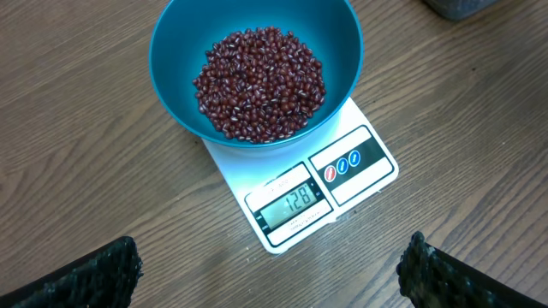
Depth estimate for the display seen at 300,198, please. I need it in centimetres.
Around 26.5 centimetres.
How long is the display seen at 300,198 in reality, in centimetres?
I'd say 5.3 centimetres.
Any idea how wide the display seen at 300,198 is, in centimetres?
2.1 centimetres or so.
